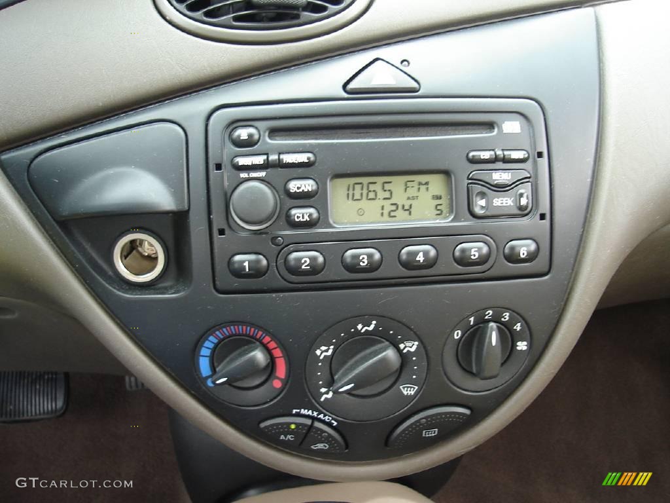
[request] Give me the range from the camera to the lcd radio display.
[reply] 50.9 cm.
[request] Guess how far the climate control panel at (360, 380) is from the lens.
[reply] 51.3 cm.
[request] Checking: how far is the cd slot from my camera right now?
[reply] 51.0 cm.
